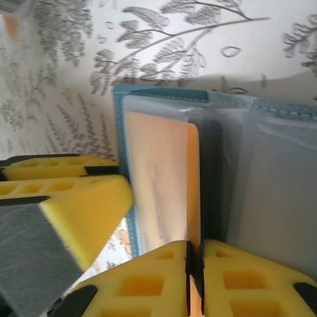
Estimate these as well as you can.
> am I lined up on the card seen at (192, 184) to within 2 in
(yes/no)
yes
